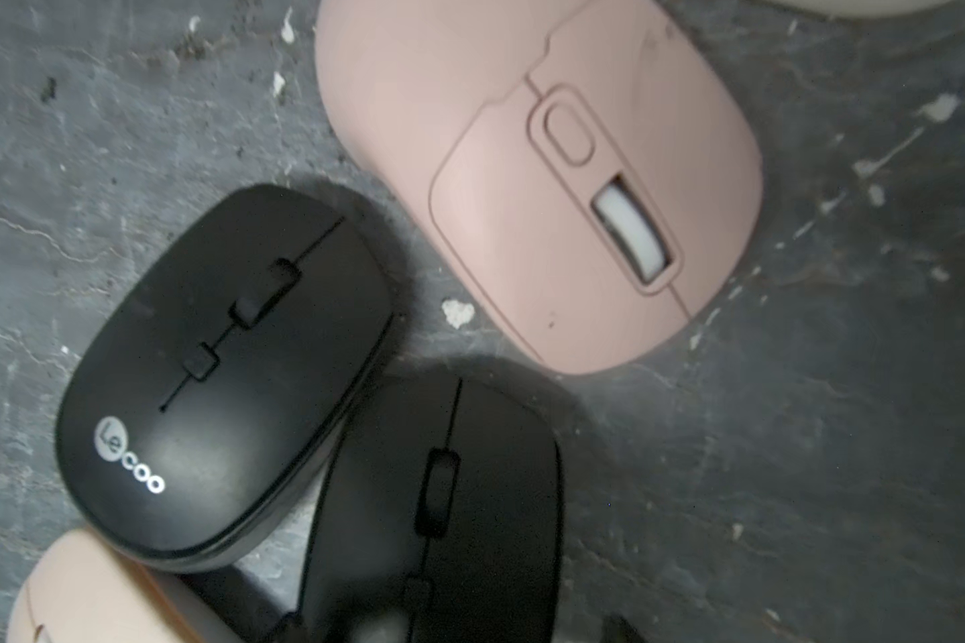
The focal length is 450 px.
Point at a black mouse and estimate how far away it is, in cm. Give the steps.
Pixel: (437, 568)
Edge pixels: (303, 566), (559, 586)
Size in the image = √((559 - 303)² + (586 - 566)²) = 257 px
True size ≈ 5.7 cm
Distance = focal length × true size / size in the image = 450 × 5.7 / 257 = 10.0 cm
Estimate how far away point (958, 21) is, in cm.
9.6
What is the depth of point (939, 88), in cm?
9.7
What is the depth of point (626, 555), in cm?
11.4
